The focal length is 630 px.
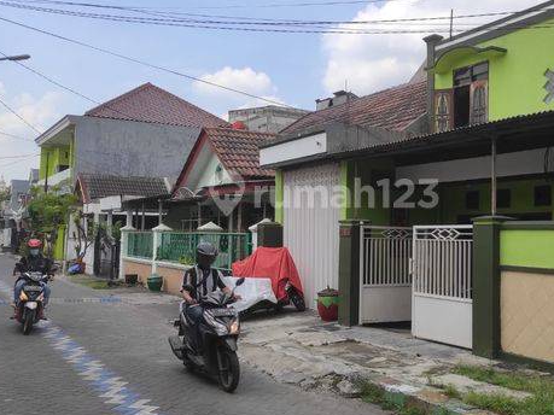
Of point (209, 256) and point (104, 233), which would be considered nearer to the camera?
point (209, 256)

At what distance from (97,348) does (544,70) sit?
377 inches

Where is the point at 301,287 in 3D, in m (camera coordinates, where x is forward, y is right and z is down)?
(12.76, 0.50, 1.63)

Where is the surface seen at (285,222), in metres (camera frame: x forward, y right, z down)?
(13.60, 0.19, 0.33)

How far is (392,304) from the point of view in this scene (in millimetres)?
10680

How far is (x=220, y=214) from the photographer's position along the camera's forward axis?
19.6 metres

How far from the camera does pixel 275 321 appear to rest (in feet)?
38.1

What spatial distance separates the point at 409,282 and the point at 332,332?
1717mm

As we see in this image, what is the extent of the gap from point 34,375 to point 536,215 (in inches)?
337

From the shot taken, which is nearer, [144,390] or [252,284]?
[144,390]

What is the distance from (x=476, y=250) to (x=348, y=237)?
2.82 meters

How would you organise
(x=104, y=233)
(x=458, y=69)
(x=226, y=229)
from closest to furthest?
1. (x=458, y=69)
2. (x=226, y=229)
3. (x=104, y=233)

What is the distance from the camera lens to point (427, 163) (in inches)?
443

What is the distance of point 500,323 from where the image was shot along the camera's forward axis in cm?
782

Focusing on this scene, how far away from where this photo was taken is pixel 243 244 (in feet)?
47.1

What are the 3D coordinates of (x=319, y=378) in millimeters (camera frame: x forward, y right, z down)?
(7426, 504, 2017)

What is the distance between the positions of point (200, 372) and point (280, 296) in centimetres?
482

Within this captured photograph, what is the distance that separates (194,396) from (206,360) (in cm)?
63

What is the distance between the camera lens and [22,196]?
4958 centimetres

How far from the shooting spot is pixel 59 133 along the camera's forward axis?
3345 cm

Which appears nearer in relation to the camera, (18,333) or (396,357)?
(396,357)

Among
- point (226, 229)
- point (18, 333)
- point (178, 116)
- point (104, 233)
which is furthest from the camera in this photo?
point (178, 116)

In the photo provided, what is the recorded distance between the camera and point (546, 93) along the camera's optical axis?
11932 millimetres
